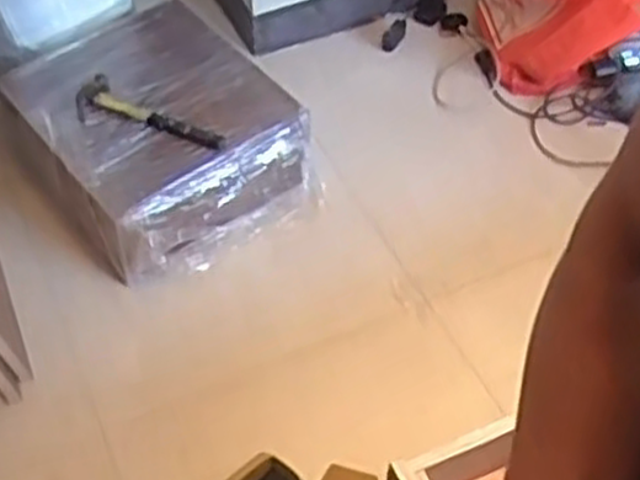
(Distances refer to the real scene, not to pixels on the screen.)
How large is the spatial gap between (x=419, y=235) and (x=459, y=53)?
0.41 meters

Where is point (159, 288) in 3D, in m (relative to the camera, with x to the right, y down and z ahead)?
(-0.292, 0.088, 1.687)

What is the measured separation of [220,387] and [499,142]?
0.76 metres

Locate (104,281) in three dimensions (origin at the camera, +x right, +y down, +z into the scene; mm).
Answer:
(-397, 76, 1701)

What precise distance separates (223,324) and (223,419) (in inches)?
6.77

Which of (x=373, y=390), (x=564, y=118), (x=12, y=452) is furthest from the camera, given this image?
(x=564, y=118)

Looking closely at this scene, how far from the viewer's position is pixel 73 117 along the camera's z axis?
66.25 inches

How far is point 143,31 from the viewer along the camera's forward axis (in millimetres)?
1806

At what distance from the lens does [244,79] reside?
1.73 metres

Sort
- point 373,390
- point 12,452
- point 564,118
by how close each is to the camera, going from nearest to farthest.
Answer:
point 12,452
point 373,390
point 564,118

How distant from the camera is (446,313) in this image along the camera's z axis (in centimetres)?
173.1

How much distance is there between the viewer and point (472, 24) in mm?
1996

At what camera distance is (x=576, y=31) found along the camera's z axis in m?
1.79

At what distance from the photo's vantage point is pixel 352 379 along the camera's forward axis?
65.73 inches

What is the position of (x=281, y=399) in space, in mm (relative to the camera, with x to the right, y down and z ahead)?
(-69, 279, 1649)

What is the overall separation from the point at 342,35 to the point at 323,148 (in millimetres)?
344

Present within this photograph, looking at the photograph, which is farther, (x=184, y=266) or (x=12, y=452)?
(x=184, y=266)

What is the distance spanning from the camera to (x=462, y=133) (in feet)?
6.29

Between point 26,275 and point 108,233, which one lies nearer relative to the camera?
point 26,275

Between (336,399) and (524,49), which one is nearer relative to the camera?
(336,399)

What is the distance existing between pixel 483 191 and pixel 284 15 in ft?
1.81

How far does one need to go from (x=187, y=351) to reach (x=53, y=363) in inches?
9.32

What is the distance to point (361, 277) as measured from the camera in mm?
1825
